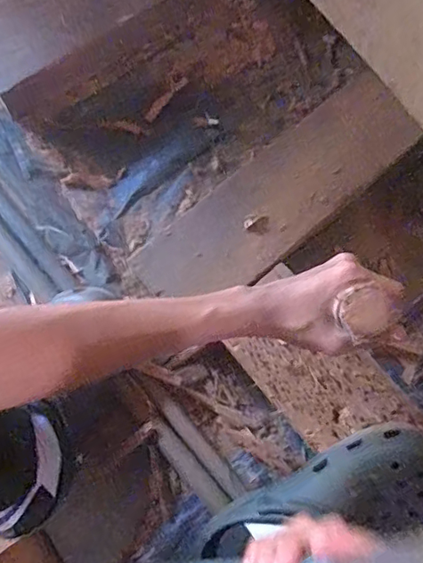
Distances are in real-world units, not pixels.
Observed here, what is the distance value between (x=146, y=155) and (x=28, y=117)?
0.527 ft

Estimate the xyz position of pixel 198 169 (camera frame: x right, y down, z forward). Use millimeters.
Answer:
(-18, -151, 707)

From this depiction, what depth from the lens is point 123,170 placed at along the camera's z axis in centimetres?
70.7

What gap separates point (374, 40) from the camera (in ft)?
2.078

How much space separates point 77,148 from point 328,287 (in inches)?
17.26

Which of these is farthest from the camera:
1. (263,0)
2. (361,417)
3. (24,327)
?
(263,0)

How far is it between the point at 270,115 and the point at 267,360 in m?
0.341

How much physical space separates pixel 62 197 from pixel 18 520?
1.247 feet

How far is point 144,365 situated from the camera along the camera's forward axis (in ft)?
1.986

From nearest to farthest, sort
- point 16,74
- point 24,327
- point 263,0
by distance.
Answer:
point 24,327
point 16,74
point 263,0

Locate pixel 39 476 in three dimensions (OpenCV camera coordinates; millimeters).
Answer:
(-172, 195, 537)

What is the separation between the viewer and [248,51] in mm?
741

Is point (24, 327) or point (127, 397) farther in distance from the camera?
point (127, 397)

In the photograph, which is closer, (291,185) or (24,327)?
(24,327)

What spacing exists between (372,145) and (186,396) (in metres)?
0.391

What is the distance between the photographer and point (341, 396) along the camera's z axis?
1.938ft

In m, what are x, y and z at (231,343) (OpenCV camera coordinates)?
(0.023, 0.072, 0.608)

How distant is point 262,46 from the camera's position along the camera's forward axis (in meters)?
0.744

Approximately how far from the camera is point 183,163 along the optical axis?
709 mm

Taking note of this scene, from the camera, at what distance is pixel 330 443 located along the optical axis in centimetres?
58.8

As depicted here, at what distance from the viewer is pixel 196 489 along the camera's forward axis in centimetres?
61.5

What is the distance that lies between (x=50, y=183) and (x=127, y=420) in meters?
0.317

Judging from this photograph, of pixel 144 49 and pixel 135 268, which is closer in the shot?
pixel 135 268
